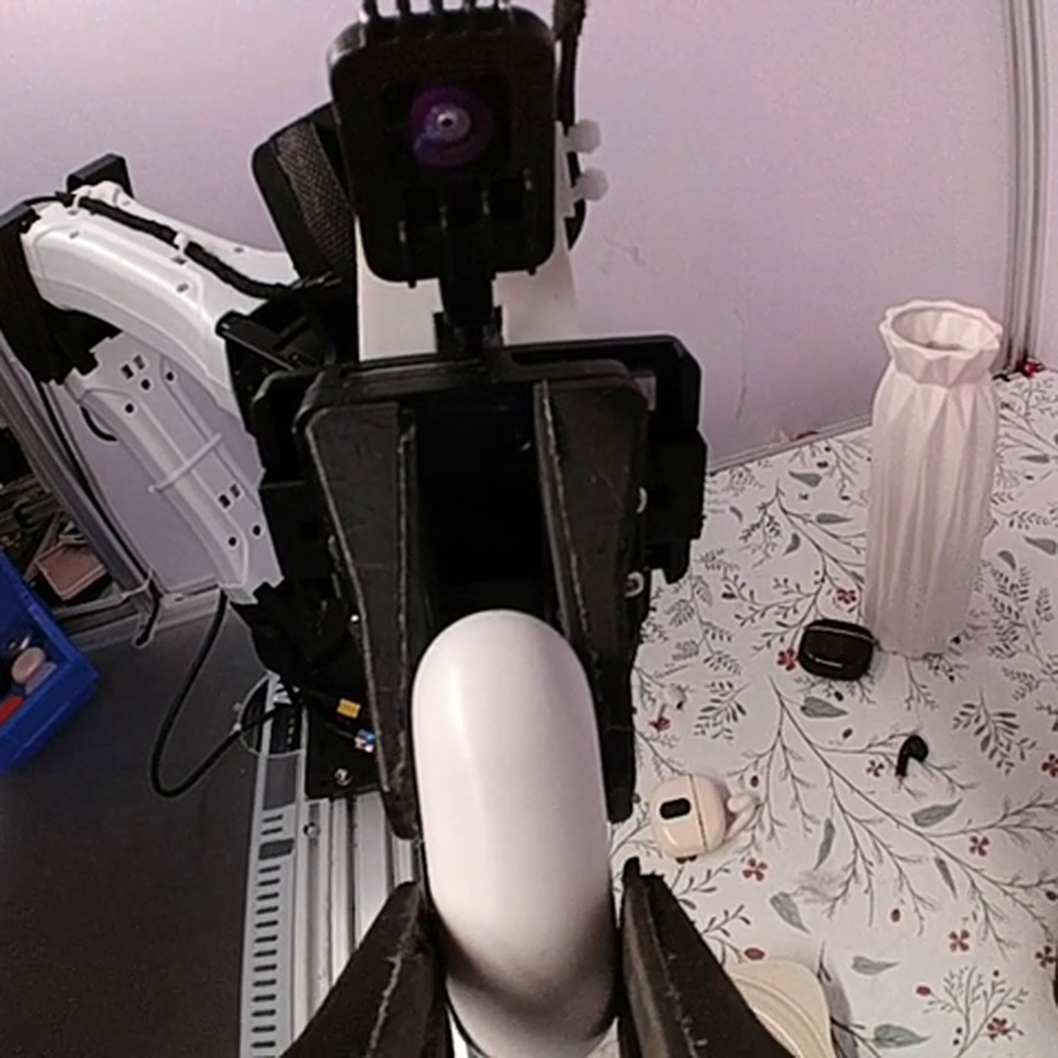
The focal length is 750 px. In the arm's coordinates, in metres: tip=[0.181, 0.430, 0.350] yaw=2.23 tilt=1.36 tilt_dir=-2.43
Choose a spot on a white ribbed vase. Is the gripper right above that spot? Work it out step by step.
White ribbed vase: at (935, 408)
Going straight down, the gripper lands at: (528, 908)
Gap right in the image ≈ 0.198 m
Gap up in the image ≈ 0.278 m
Image right, in the arm's axes = (cos(yaw), sin(yaw)) = (cos(2.23), sin(2.23)) = (-0.612, 0.790)
Image up, in the arm's axes = (-sin(yaw), cos(yaw)) = (-0.790, -0.612)
Move = gap right * image right + gap up * image up = 0.198 * (-0.612, 0.790) + 0.278 * (-0.790, -0.612) = (-0.341, -0.014) m
New position = tip + move = (0.181, 0.430) + (-0.341, -0.014) = (-0.160, 0.416) m
Length of the move = sqrt((-0.341)^2 + (-0.014)^2) = 0.341 m
Lined up (within 0.02 m)? 0.341 >= 0.02, so no
